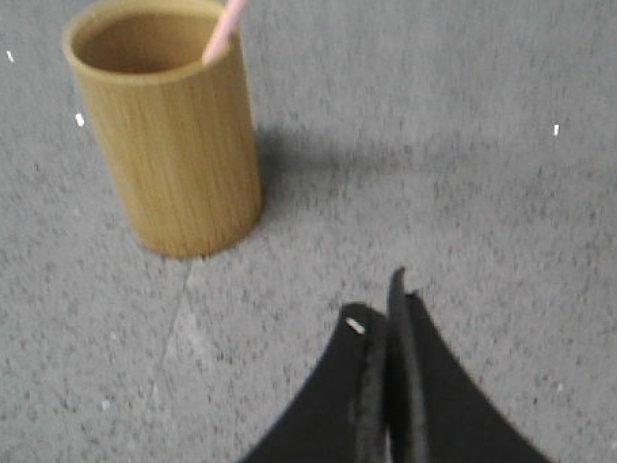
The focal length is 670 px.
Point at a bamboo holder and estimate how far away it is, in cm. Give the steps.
Position in the image: (168, 113)
Edge pixels: (100, 147), (247, 94)
Apparent size = sqrt((247 - 100)^2 + (147 - 94)^2) = 156 px
Actual size: about 7.7 cm
Distance from the camera = focal length * actual size / apparent size = 670 * 7.7 / 156 = 33.1 cm
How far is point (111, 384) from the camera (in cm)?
33.4
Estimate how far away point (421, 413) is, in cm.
7.8
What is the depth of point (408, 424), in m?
0.079
